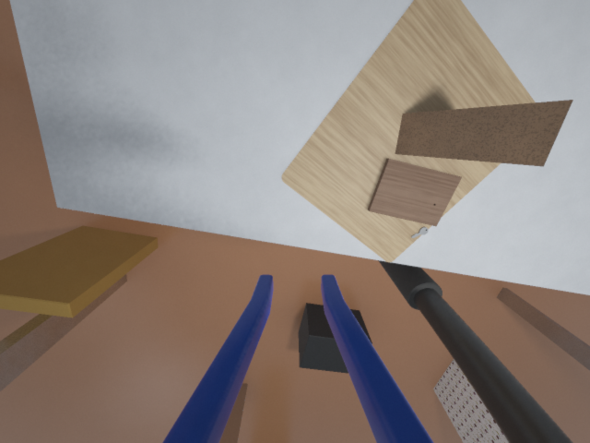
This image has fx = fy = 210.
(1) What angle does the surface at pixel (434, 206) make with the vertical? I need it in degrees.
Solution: 90°
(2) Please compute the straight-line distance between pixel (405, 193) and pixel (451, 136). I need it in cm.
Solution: 13.5 centimeters
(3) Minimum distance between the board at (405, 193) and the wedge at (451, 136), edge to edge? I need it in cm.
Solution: 1.1 centimeters
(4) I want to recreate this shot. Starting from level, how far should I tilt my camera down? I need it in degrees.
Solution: 68°
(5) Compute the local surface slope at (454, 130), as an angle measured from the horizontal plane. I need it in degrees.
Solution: 59°
